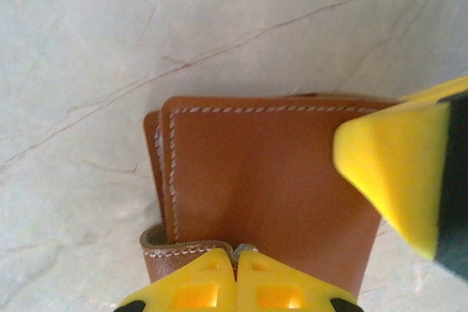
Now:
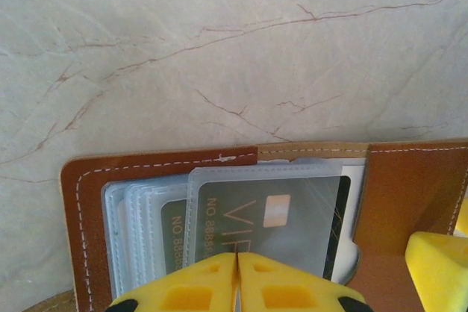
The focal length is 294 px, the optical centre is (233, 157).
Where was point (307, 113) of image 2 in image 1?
hidden
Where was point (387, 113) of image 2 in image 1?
hidden
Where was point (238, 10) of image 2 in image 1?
[97, 81]
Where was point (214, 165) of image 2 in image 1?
moved
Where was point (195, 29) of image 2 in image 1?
[61, 109]
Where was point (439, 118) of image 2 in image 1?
hidden
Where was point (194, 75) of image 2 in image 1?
[75, 148]
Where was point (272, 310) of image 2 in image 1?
on the gripper
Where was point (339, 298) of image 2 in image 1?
on the gripper
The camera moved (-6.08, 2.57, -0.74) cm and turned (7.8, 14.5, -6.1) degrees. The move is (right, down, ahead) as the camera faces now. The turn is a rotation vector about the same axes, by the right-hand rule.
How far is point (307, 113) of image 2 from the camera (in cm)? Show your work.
In image 1: hidden, so can't triangulate
Depth: about 10.4 cm
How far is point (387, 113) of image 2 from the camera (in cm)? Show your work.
In image 1: hidden, so can't triangulate
Depth: about 11.9 cm
